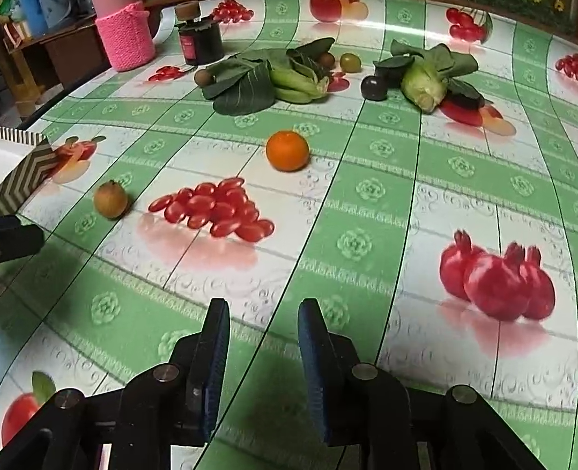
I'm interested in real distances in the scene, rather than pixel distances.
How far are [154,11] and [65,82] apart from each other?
657 millimetres

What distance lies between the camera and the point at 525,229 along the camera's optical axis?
7.72 inches

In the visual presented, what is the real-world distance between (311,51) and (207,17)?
180 millimetres

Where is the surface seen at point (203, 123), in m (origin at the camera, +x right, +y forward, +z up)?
(-0.080, 0.295, 0.106)

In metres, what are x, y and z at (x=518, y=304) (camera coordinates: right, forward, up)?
(0.140, 0.162, -0.042)

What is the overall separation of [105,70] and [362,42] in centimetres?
41.9

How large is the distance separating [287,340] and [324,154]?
149 mm

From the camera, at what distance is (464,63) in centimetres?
28.7

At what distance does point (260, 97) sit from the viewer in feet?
0.975

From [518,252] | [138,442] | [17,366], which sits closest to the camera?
[138,442]

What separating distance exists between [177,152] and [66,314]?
163 millimetres

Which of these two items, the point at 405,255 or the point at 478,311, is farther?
the point at 405,255

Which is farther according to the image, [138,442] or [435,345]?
[435,345]

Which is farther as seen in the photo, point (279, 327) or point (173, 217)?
point (173, 217)

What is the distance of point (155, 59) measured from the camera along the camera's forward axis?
1.462ft

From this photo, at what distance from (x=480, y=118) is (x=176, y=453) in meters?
0.372

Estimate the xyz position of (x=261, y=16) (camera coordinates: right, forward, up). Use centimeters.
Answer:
(-3.7, 45.4, 35.6)

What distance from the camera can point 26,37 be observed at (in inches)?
45.55

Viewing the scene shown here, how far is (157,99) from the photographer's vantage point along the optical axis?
34.1cm

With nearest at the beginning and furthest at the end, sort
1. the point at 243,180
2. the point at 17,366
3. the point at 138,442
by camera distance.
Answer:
1. the point at 138,442
2. the point at 17,366
3. the point at 243,180

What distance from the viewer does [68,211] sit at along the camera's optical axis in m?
0.232

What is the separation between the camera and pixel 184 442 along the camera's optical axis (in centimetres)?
6.5

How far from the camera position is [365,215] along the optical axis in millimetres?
210
